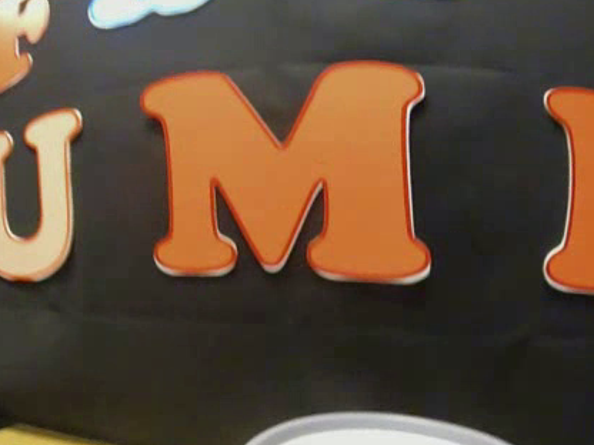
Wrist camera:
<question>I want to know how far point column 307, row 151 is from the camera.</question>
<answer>22.3 inches</answer>
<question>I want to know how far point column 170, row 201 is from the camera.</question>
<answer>24.1 inches</answer>
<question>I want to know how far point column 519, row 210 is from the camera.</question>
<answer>21.2 inches</answer>
